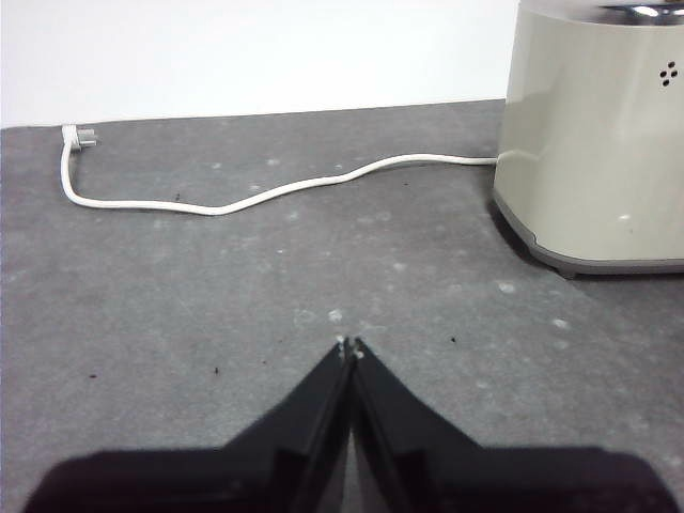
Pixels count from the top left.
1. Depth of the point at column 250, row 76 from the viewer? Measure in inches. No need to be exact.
~28 in
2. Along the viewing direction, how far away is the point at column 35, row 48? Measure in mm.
~647 mm
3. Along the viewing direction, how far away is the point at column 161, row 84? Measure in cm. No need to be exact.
~69 cm
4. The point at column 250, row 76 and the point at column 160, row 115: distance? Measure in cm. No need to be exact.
~14 cm
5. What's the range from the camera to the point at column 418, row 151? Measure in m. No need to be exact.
~0.58 m
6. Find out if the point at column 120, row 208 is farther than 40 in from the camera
no
